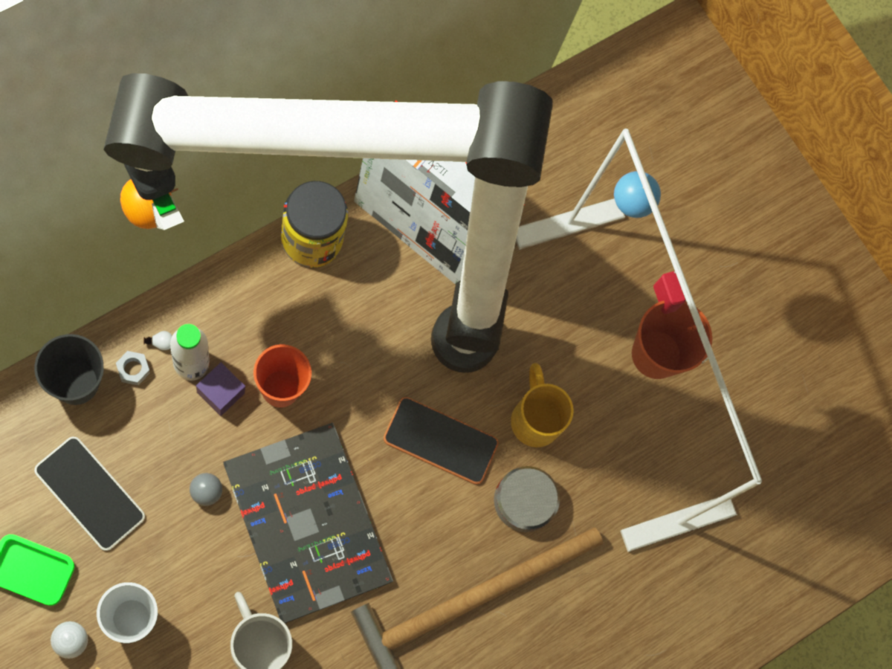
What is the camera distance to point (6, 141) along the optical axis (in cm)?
200.9

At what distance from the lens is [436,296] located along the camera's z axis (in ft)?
7.488

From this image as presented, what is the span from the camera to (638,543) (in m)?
2.219

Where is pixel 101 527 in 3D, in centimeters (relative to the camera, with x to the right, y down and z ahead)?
(-44.7, 25.0, 214.1)

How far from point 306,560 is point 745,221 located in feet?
2.603

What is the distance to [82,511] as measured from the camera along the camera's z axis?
2.143 metres

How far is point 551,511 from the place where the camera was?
2.192 meters

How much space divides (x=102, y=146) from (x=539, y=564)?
31.66 inches

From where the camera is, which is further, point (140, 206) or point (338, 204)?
point (338, 204)

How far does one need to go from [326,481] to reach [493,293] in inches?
15.56

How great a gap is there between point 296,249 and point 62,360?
13.42 inches

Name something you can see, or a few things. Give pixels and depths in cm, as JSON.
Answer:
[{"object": "tray", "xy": [33, 570], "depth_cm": 212.2}]

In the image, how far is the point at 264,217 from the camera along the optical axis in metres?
2.935

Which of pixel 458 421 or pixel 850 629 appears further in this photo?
pixel 850 629

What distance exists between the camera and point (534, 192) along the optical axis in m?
2.338

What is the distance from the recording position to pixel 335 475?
218.8 centimetres

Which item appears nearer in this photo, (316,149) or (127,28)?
(316,149)

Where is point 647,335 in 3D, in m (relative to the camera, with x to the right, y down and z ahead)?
(0.251, 0.001, 2.059)
